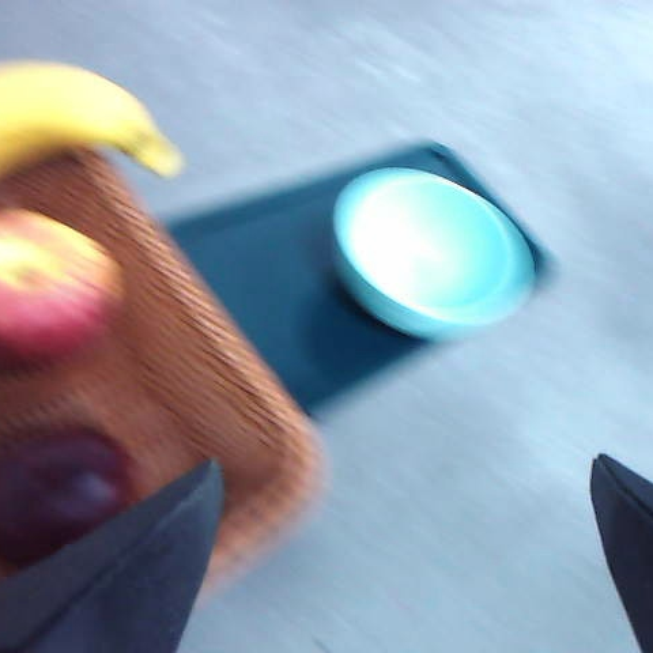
For a straight-on approach to the plum at (52, 491), shift the end effector 13.7 cm to the left and 7.1 cm down.
The forward offset of the plum at (52, 491) from the gripper's fingertips along the gripper's pointing direction is 9.5 cm.
